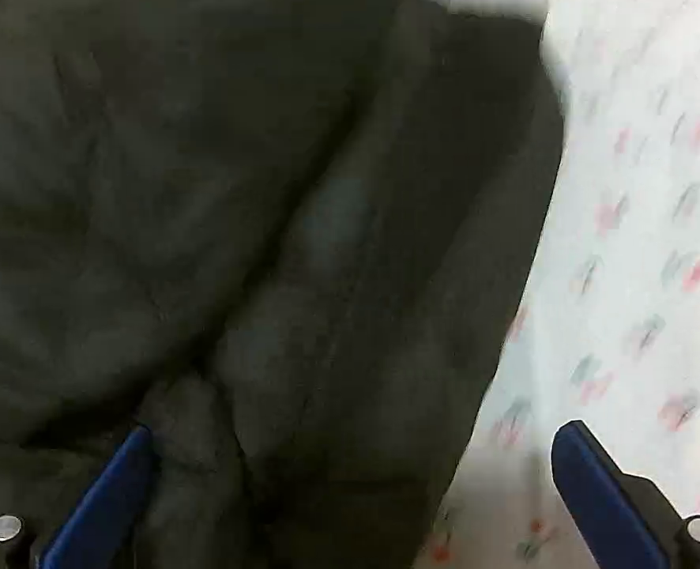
From where the picture was taken, the spot at (x=608, y=427) is about 14.5 centimetres away.
The spot at (x=296, y=308) appears at a camera distance of 12.7 centimetres.
In the comparison between the spot at (x=593, y=369) and the spot at (x=253, y=297), the closer to the camera is the spot at (x=253, y=297).
By my estimate, the spot at (x=600, y=468) is 8.5 centimetres from the camera.
